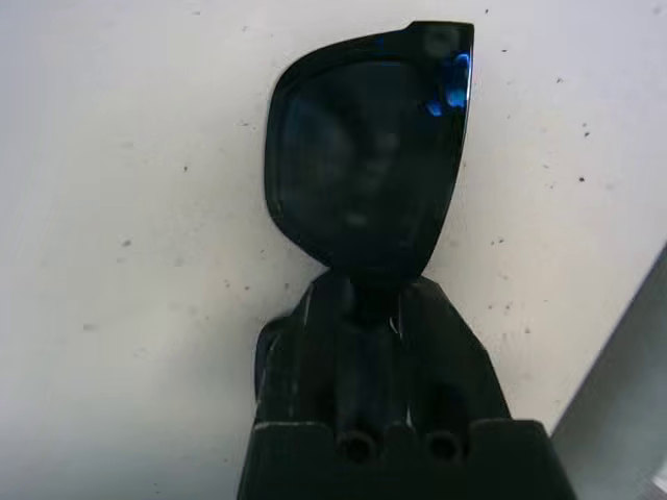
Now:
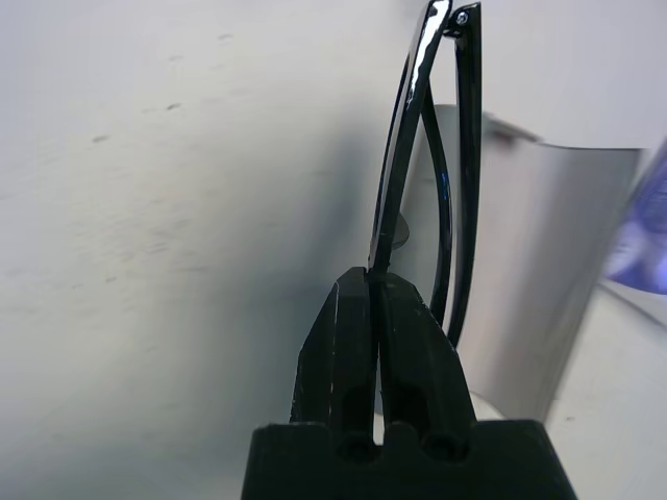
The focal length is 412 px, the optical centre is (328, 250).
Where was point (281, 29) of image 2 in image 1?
out of view
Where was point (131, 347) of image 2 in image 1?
hidden
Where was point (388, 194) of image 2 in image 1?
moved
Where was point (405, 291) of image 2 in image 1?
on the gripper
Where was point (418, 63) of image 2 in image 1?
moved
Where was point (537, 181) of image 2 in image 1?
out of view
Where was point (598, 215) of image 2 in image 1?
out of view
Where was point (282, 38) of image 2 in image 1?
out of view
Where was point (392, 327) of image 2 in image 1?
on the gripper
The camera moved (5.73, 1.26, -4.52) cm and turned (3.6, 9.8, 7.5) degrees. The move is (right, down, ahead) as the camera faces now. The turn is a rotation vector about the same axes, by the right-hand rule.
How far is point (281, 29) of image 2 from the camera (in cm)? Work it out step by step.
Same point in image 1: out of view, so can't triangulate
Estimated depth ≈ 16.0 cm
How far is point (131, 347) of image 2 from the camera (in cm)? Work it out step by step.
Same point in image 1: hidden, so can't triangulate
Estimated depth ≈ 17.7 cm
